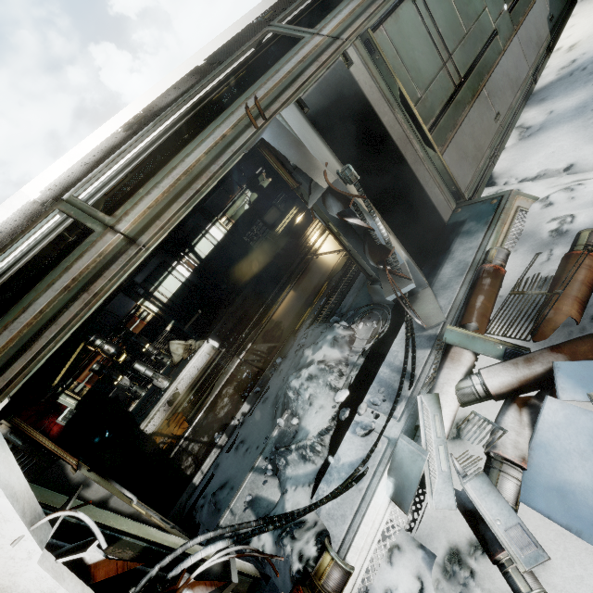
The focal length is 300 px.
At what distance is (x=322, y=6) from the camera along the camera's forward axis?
6660 mm

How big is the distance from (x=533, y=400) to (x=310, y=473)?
7.32 feet

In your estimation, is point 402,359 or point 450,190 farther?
point 450,190

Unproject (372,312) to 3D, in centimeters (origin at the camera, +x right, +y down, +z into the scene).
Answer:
(111, 24, 431)

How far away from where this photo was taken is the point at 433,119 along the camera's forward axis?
4.12 meters

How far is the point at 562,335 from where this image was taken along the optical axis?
8.88ft

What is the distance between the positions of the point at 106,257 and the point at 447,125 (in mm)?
4727

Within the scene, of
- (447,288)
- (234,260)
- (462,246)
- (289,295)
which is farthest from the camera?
(234,260)

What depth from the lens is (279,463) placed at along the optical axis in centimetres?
346

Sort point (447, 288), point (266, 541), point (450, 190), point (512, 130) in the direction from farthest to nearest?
point (512, 130) > point (450, 190) > point (447, 288) > point (266, 541)

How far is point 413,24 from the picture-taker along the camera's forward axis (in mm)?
3904

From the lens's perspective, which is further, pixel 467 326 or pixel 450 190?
pixel 450 190

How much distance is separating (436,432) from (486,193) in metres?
3.98

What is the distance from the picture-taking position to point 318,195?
2.51 meters

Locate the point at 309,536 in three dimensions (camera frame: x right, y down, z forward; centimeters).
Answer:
(11, 218, 269)

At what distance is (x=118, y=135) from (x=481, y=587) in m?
6.48

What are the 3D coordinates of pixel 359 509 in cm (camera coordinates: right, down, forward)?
(57, 191, 267)

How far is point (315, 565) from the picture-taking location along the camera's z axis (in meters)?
2.44

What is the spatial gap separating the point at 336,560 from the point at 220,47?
7.61 m

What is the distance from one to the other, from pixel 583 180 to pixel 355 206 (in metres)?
3.34

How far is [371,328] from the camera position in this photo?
4.16 metres

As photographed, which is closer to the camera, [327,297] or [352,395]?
[352,395]

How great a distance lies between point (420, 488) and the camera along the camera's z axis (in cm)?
267
